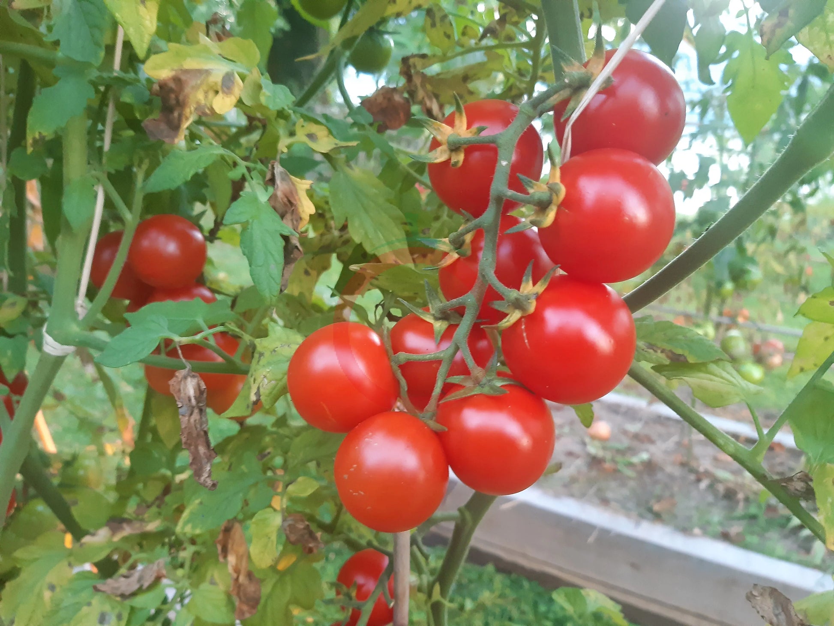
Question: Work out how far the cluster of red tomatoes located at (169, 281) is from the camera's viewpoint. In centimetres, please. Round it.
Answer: Around 37 cm

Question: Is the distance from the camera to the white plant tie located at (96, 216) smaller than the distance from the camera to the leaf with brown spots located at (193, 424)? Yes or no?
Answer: No

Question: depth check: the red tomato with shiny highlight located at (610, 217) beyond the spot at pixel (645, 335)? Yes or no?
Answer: No

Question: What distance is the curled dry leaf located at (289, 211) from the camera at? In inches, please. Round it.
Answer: Around 12 in

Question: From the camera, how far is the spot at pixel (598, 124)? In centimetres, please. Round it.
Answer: Around 24 cm

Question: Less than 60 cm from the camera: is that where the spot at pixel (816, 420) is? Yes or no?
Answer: Yes

